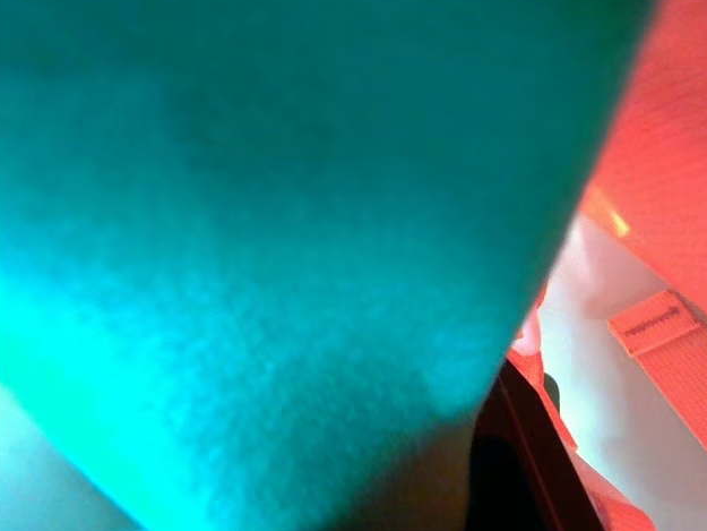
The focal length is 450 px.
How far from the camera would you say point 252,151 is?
0.05 metres

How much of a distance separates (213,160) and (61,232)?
1.8 centimetres

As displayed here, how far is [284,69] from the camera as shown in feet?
0.17

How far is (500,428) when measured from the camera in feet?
0.21

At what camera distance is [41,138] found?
0.156 feet

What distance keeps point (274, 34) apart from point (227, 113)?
0.01 m

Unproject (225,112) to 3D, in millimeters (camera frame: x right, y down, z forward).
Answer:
(-15, -18, 52)

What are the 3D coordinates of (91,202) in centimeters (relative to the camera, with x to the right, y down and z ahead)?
(-2.9, -0.7, 4.9)

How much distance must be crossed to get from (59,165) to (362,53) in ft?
0.12

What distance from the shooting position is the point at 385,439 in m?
0.06

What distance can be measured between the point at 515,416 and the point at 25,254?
66 mm

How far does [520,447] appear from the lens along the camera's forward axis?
62 mm

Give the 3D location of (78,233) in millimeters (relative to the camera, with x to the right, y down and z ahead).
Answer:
(-30, -3, 48)

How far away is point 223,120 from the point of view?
0.05 meters

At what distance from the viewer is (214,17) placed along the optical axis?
0.168 ft

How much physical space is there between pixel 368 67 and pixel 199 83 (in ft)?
0.07

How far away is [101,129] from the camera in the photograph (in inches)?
1.93

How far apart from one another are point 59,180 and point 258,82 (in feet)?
0.08
